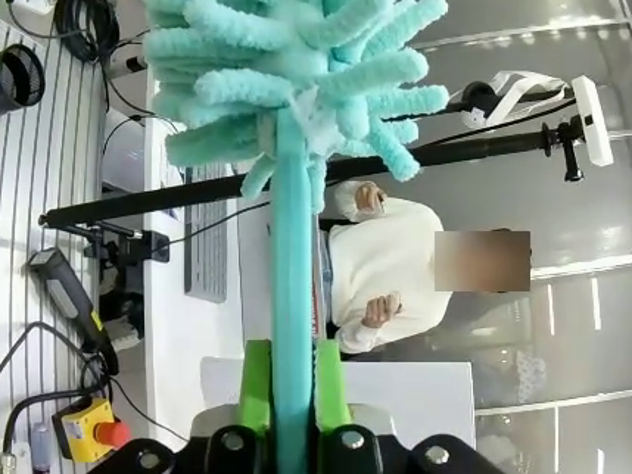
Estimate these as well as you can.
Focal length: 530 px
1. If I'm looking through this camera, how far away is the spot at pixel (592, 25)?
Roughly 92.3 inches from the viewpoint.
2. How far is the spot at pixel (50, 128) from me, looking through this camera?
Its depth is about 29.2 inches.
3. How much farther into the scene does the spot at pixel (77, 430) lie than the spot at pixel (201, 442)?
About 21.8 inches further away.
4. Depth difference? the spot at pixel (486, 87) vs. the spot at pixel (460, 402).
Approximately 26.4 inches.
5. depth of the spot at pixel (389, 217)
Looks like 72.1 inches.
